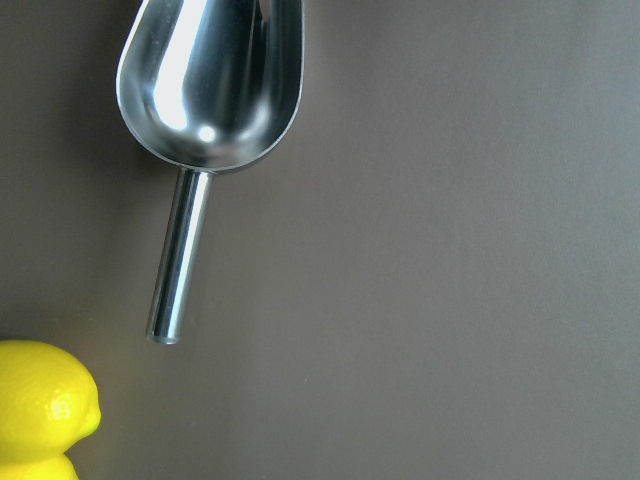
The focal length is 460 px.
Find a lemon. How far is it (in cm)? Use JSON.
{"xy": [50, 409], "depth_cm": 25.9}
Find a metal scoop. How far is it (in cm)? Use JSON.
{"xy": [210, 79], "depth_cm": 27.2}
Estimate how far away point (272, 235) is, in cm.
30.0
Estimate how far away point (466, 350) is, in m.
0.310
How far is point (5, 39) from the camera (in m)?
0.283
